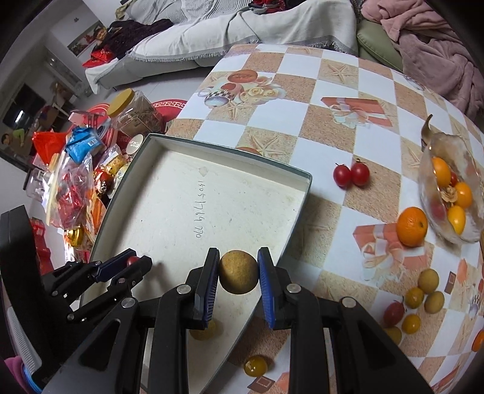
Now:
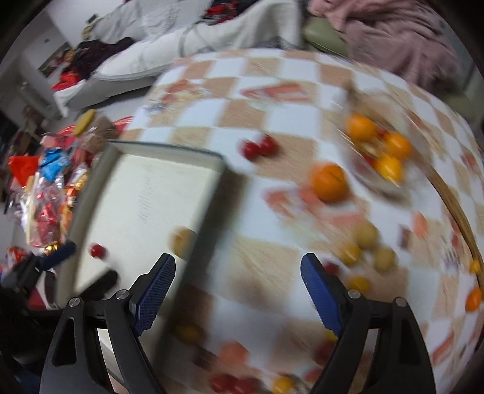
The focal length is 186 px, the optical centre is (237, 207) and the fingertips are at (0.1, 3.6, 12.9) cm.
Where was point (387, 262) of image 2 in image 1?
[438, 305]
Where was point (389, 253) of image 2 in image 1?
[441, 297]
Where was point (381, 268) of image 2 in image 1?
[432, 310]
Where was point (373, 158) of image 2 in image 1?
[445, 204]
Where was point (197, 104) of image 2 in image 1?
[272, 103]
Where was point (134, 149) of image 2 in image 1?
[184, 148]
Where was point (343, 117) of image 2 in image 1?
[422, 153]
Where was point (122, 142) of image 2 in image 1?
[169, 137]
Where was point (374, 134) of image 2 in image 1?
[449, 181]
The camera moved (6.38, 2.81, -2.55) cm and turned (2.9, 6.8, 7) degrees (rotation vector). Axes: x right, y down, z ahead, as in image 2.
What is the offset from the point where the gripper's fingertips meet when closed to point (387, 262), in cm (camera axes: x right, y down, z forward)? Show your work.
Match in image 1: (438, 305)
Lens distortion: too large to triangulate
Depth ≈ 11.9 cm
Right of the camera ≈ 13.3 cm
Down from the camera ≈ 4.9 cm
Offset = (right, down, depth) − fingertips = (13.3, 4.9, 11.9) − (0.1, 3.6, 12.9) = (13.2, 1.3, -1.0) cm
Between the fingers? no
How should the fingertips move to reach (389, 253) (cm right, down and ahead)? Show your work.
Match in image 1: (441, 297)
Lens distortion: too large to triangulate
Depth ≈ 12.1 cm
Right of the camera ≈ 13.6 cm
Down from the camera ≈ 4.1 cm
Offset = (right, down, depth) − fingertips = (13.6, 4.1, 12.1) − (0.1, 3.6, 12.9) = (13.5, 0.5, -0.8) cm
Between the fingers? no
